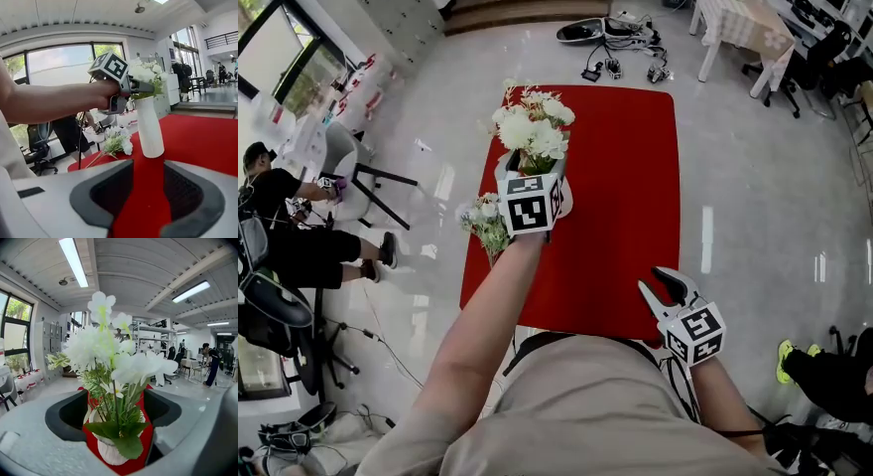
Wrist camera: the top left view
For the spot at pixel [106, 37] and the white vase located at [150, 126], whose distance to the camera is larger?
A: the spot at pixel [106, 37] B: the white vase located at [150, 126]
A

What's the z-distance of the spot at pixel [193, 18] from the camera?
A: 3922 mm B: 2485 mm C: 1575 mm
C

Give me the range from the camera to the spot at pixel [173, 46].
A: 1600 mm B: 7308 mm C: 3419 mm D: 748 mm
C

